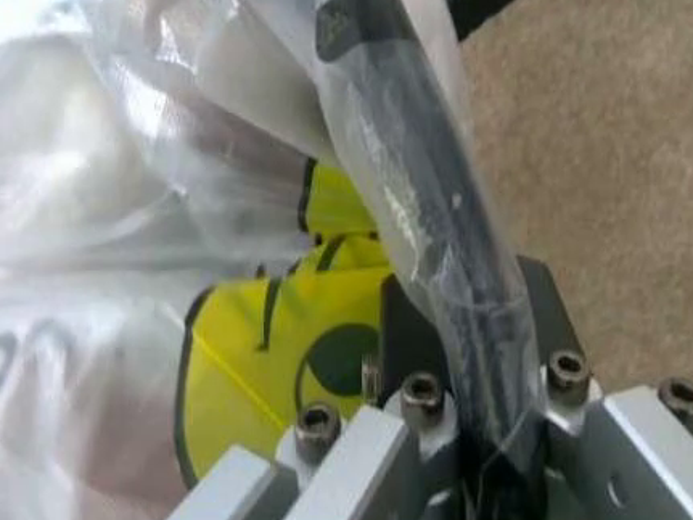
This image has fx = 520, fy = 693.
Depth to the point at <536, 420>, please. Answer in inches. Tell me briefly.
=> The camera is 3.5 inches from the point at <536, 420>.
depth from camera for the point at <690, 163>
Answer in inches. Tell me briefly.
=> 14.2 inches from the camera.
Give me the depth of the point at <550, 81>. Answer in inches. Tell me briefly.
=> Its depth is about 17.3 inches.
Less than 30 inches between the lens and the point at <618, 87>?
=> Yes
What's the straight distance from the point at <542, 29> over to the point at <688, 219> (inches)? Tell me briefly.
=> Just about 7.1 inches.
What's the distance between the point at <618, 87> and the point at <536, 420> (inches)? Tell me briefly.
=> I'd say 15.3 inches.
